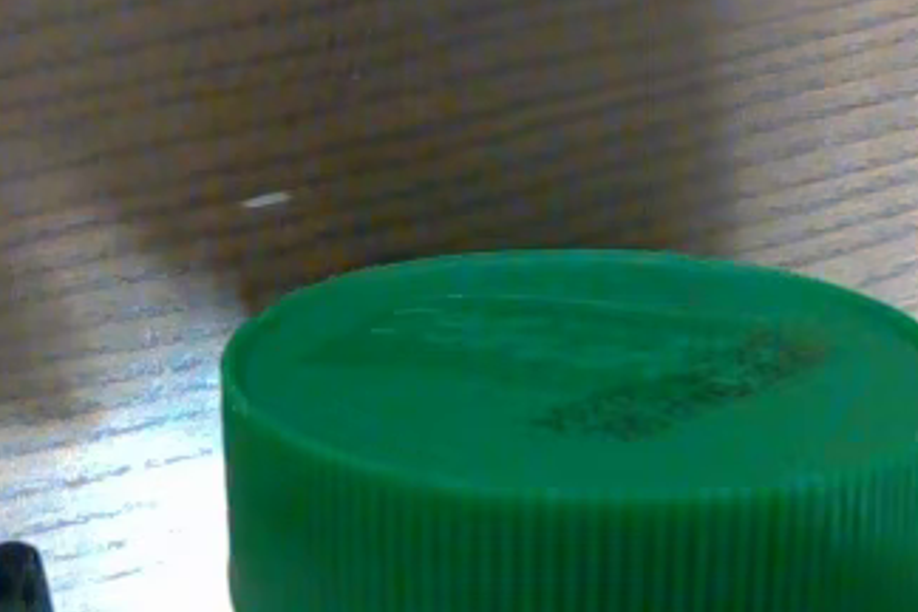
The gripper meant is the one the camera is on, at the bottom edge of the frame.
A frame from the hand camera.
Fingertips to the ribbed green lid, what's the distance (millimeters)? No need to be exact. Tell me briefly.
Around 37 mm to the ribbed green lid.

